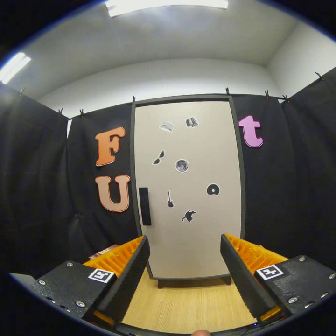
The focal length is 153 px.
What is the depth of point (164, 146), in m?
0.490
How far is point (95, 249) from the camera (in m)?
0.973
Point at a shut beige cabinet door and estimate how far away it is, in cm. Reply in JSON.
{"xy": [190, 186], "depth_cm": 48.8}
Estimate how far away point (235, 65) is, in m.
1.249
